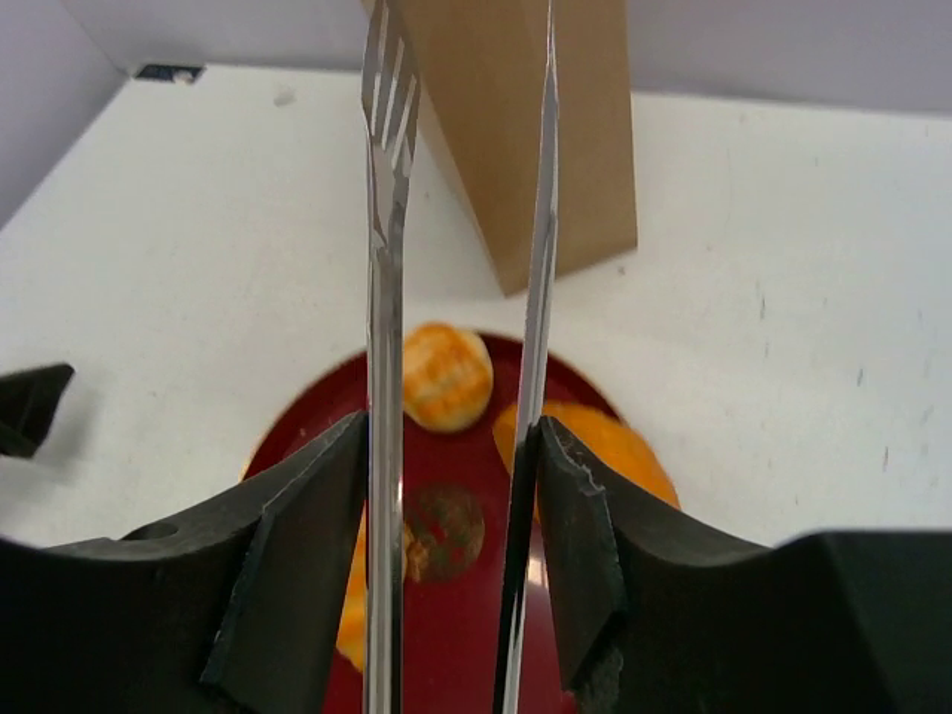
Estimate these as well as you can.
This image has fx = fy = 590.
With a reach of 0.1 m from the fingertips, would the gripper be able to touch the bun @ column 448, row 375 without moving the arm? no
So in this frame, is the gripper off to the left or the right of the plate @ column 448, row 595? right
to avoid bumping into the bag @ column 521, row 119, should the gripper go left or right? left
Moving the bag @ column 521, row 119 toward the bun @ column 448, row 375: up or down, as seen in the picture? down
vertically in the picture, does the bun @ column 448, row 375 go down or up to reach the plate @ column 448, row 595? down
